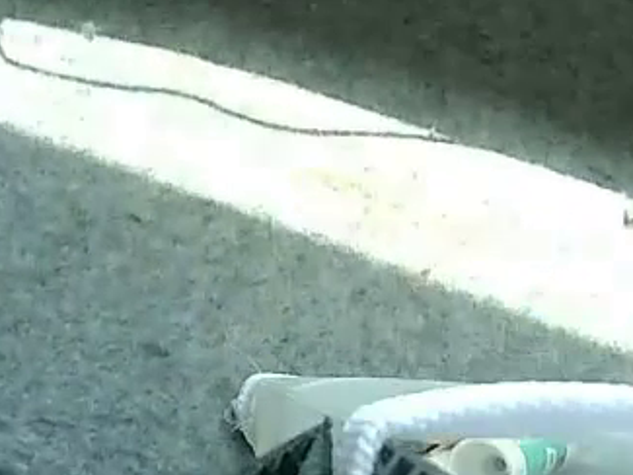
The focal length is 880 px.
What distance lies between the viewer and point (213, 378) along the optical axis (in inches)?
12.36

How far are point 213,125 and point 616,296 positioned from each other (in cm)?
18.0

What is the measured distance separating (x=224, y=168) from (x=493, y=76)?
0.437 feet

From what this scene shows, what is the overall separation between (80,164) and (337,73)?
11.7cm

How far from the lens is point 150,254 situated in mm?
336

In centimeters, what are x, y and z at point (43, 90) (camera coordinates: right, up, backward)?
(-10.8, 5.8, -36.6)

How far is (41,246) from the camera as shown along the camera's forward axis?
0.331 metres

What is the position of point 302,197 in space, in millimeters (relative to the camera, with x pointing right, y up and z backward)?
(-5, 16, -358)

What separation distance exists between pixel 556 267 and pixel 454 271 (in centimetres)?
4.4

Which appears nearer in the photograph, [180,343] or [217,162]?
[180,343]

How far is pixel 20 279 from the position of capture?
1.061ft

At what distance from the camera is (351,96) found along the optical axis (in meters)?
0.387

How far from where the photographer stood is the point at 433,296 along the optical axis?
13.52 inches

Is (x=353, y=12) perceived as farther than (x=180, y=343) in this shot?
Yes

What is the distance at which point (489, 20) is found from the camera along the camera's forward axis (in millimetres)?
421

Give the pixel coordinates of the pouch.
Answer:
(618,411)

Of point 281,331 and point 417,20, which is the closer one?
point 281,331

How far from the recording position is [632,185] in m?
0.385
